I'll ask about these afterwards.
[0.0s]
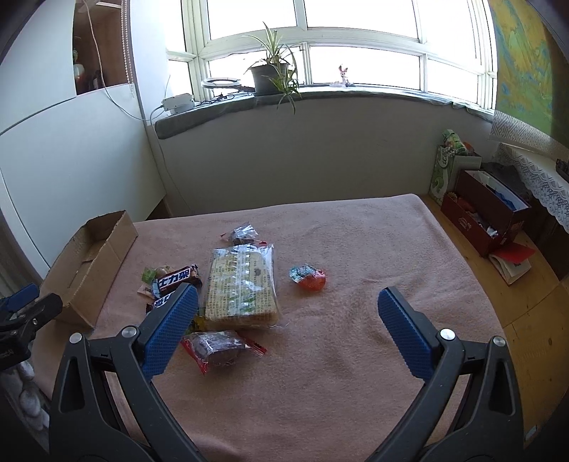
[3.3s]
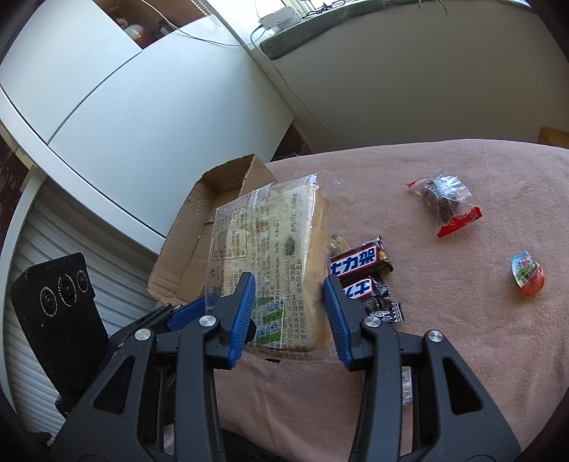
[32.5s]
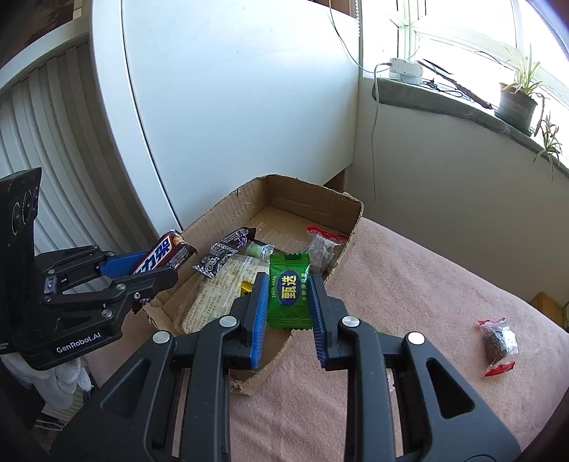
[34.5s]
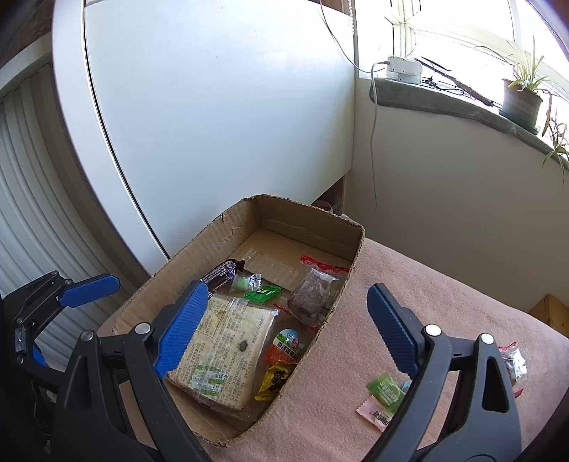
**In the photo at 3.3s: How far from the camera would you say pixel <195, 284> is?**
0.349 meters

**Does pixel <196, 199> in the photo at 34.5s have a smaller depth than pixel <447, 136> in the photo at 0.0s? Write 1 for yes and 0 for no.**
1

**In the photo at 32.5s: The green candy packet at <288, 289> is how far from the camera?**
0.119 meters

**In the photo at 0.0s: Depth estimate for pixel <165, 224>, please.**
0.427 meters

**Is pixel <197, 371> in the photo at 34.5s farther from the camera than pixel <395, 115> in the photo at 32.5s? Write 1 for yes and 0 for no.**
0

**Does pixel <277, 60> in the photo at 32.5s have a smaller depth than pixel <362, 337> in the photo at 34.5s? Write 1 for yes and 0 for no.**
0

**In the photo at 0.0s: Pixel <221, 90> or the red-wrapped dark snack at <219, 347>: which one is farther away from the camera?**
pixel <221, 90>

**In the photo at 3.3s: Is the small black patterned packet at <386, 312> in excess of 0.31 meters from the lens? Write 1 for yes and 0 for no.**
0

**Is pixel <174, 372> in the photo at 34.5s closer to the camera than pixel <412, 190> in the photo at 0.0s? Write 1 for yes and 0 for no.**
1

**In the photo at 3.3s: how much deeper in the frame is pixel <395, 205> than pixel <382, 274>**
0.031 meters

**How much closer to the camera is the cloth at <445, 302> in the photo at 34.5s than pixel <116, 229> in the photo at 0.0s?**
0.119 meters

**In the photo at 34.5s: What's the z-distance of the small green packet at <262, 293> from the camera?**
0.227 meters

